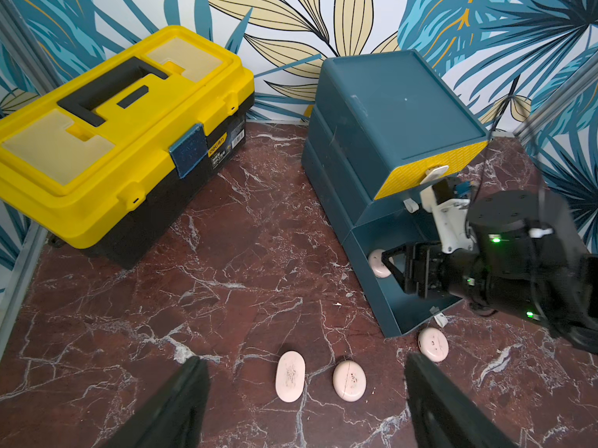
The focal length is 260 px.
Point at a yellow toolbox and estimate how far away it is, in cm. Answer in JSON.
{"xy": [77, 159], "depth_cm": 29.5}
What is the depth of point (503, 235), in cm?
22.9
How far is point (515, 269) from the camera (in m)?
0.238
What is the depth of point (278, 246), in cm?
48.3
